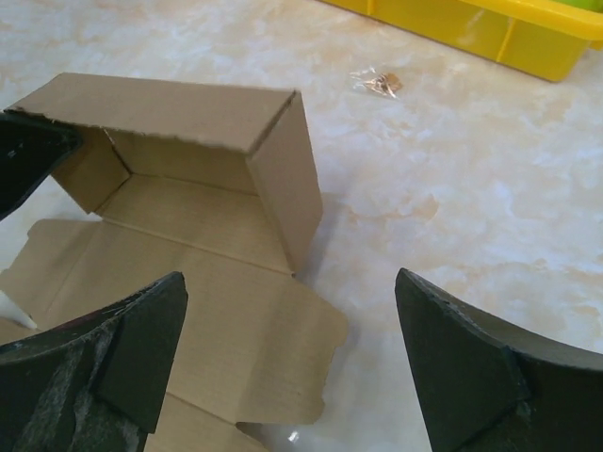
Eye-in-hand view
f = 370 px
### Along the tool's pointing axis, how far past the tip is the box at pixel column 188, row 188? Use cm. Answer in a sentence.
Moving straight along its axis, the tool tip reaches the level of the box at pixel column 188, row 188 after 13cm.

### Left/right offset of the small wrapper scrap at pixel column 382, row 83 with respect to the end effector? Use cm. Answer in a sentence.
The lateral shift required before the jaws line up with the small wrapper scrap at pixel column 382, row 83 is 7cm right.

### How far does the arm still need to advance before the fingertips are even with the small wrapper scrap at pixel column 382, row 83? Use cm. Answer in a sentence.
The along-axis distance from the fingertips to the small wrapper scrap at pixel column 382, row 83 works out to 22cm.

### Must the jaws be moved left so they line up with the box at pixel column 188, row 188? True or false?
True.

